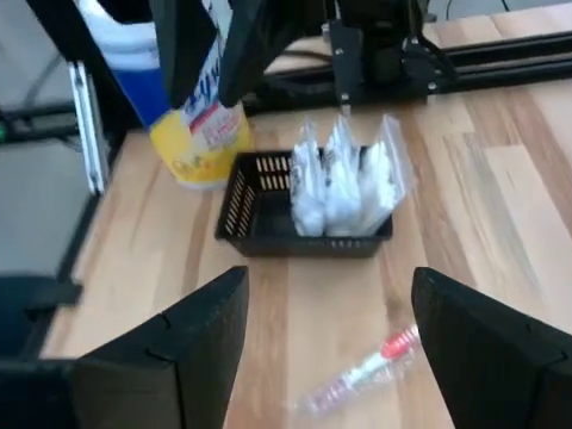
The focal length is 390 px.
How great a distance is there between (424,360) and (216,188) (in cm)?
28.5

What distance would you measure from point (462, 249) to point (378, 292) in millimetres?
92

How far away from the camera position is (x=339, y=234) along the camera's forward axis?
343 millimetres

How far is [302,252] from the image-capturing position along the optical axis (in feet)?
1.19

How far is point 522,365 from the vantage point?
2.37 inches

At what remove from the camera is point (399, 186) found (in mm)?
310

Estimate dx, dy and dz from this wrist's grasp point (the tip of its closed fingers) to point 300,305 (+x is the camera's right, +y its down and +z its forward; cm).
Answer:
(0.1, 6.4, 24.3)

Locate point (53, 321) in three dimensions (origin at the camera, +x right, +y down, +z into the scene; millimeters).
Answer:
(-231, 106, 386)

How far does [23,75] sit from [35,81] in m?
0.15

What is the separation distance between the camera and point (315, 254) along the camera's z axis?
0.37 metres

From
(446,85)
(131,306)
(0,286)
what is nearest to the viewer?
(131,306)

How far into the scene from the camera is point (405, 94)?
1.594 feet

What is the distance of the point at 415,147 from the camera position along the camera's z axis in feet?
1.47

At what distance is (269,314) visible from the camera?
35.2 cm

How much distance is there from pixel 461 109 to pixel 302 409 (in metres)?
0.39

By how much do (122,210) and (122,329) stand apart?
6.11 inches

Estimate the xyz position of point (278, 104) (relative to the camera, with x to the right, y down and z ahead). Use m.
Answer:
(-0.010, -0.149, 0.522)

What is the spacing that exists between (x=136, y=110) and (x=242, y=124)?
0.11 metres

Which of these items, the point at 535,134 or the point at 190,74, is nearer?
the point at 190,74

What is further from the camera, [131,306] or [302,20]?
[131,306]

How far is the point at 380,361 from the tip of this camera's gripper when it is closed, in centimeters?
23.1

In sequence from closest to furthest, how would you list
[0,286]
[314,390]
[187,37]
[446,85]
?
1. [187,37]
2. [314,390]
3. [446,85]
4. [0,286]

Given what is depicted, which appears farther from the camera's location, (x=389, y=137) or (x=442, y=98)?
(x=442, y=98)

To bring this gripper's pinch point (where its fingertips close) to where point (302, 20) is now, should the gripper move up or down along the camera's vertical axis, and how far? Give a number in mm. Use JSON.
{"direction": "up", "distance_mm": 122}

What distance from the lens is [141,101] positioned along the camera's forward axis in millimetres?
363

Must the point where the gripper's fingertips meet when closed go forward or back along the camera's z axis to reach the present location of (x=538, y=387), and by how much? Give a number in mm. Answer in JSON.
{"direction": "back", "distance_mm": 52}

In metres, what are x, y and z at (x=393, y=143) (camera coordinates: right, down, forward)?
(0.095, -0.062, 0.337)
